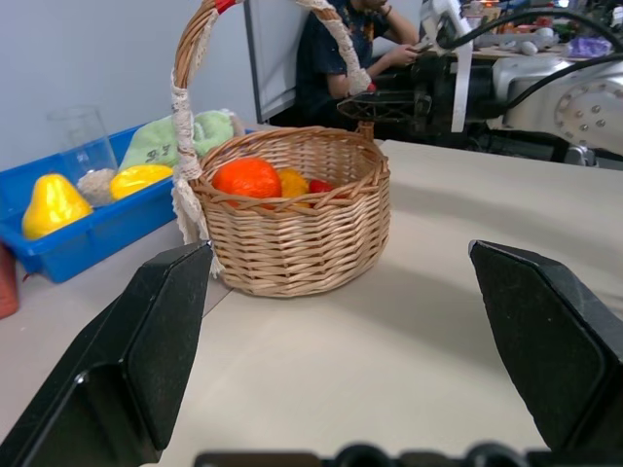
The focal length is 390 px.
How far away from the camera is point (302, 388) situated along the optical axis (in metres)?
0.29

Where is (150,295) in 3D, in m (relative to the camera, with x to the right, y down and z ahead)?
(-0.029, 0.011, 0.069)

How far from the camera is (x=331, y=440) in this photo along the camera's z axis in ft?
0.83

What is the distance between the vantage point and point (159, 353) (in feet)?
0.22

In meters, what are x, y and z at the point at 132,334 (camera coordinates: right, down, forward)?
(-0.028, 0.016, 0.061)

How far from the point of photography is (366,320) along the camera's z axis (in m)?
0.34

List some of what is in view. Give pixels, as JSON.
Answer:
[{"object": "person", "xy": [321, 60]}]

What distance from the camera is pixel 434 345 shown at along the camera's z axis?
1.027ft

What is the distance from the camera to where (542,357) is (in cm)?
7.1

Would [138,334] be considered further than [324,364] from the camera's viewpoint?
No

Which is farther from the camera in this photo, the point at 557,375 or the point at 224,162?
the point at 224,162

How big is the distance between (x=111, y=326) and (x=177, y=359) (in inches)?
0.68

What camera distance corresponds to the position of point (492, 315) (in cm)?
9.1

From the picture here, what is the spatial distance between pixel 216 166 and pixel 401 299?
24.0 centimetres

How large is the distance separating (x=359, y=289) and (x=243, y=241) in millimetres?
124

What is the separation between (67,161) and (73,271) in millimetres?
191

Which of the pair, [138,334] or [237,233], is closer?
[138,334]

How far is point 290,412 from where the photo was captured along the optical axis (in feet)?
0.90
